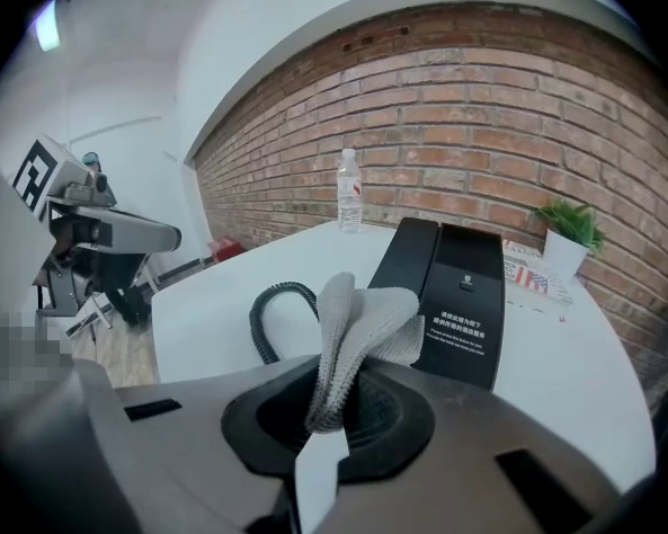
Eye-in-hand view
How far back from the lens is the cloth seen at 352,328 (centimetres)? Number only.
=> 9.9
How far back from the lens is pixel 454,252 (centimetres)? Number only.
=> 15.1
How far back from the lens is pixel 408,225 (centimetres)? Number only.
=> 19.6
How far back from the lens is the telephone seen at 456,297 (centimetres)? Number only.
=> 12.3
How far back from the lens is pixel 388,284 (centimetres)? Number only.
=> 15.3
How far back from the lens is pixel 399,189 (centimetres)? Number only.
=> 46.2
